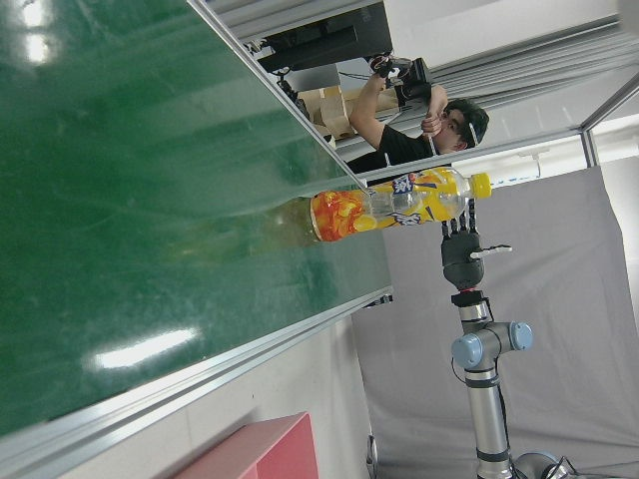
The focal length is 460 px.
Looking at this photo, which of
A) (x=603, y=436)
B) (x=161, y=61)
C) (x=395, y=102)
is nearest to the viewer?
(x=161, y=61)

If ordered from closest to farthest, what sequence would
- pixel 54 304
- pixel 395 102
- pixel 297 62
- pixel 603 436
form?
pixel 54 304
pixel 297 62
pixel 603 436
pixel 395 102

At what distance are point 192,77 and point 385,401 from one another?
1.519 m

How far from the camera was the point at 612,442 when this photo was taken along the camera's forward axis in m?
1.456

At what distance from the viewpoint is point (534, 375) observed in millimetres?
1514

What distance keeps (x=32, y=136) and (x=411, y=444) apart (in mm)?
1670

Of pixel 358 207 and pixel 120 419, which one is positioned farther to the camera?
pixel 358 207

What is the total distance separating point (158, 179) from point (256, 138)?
0.188 meters

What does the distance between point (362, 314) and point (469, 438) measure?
0.544m

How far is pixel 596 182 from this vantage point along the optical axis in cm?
149.3

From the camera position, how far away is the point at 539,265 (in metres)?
1.525

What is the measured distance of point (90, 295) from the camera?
0.180 m

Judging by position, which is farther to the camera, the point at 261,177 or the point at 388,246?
the point at 388,246

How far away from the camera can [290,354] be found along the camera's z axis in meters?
0.988

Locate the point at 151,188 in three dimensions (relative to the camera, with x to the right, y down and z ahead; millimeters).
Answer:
(-86, -26, 235)

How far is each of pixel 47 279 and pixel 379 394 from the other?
5.241 ft

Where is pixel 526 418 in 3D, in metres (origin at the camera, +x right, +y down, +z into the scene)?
(0.676, 0.590, 1.512)

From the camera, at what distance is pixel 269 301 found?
37.7 cm

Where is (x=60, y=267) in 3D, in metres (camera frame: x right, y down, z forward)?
(-0.095, 0.011, 0.168)

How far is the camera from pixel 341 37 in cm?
115.1

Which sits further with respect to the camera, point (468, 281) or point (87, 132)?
point (468, 281)

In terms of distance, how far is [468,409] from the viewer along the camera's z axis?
1559 millimetres

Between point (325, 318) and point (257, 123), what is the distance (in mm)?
249
